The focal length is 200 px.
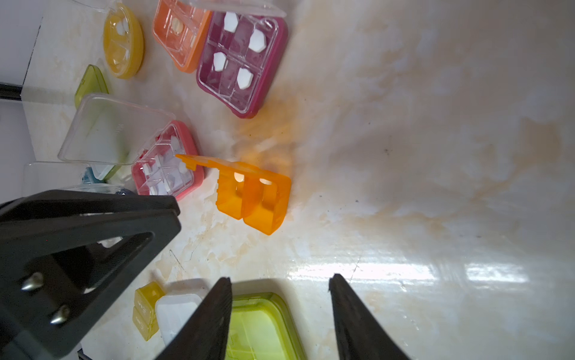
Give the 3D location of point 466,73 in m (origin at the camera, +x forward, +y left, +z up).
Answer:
(0.102, -0.094, 0.048)

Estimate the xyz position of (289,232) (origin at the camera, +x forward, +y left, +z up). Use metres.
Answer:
(0.166, -0.007, -0.044)

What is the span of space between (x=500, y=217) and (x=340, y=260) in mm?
90

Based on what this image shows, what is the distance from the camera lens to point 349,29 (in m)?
0.126

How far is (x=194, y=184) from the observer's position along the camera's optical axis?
20.0 centimetres

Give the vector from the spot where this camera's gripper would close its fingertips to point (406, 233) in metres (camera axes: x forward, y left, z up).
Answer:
(0.028, -0.076, 0.017)

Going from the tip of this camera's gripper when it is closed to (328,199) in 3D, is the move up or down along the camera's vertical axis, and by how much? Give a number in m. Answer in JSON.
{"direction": "up", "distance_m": 0.034}

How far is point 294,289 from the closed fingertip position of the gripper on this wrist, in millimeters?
85

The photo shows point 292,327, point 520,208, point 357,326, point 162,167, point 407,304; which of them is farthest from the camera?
point 162,167

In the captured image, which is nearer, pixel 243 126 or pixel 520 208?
pixel 520 208

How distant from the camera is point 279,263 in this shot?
17.5 centimetres

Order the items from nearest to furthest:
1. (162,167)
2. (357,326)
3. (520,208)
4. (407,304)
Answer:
(357,326)
(520,208)
(407,304)
(162,167)

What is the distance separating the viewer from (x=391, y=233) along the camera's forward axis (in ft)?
0.418

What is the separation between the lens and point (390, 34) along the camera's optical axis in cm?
11.6

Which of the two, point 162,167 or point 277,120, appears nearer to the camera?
point 277,120

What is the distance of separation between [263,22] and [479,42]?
0.407 feet

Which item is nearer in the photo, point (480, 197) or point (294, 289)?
point (480, 197)

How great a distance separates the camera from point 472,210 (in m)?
0.106

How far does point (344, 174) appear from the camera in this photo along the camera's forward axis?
13.8cm

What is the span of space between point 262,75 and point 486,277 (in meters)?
0.173

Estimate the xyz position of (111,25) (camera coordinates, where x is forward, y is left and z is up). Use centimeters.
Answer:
(24.0, 20.3, 16.7)

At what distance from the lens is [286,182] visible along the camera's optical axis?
15.7cm

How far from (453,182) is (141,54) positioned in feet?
1.052

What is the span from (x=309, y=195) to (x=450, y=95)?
9.9 centimetres

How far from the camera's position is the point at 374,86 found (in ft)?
0.405

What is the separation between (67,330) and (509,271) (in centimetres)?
23.4

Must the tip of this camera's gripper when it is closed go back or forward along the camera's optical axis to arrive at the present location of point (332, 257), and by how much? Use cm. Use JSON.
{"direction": "forward", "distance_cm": 5.4}
